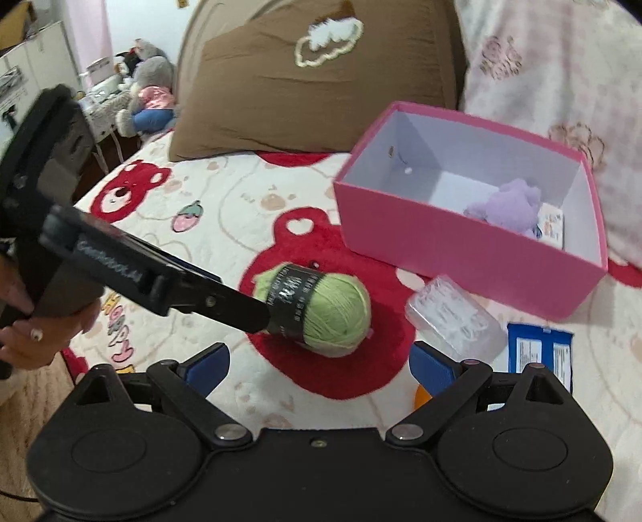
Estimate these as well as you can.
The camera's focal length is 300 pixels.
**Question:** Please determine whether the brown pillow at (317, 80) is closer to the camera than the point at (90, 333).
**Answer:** nope

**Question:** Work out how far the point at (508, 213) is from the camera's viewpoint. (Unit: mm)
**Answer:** 312 millimeters

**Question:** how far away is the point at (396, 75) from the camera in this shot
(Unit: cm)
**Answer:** 36.7 centimeters

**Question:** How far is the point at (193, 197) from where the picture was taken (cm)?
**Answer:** 51.9 centimeters

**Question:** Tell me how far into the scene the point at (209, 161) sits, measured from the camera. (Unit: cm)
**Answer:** 58.3 centimeters

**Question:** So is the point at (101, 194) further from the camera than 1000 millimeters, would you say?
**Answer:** nope

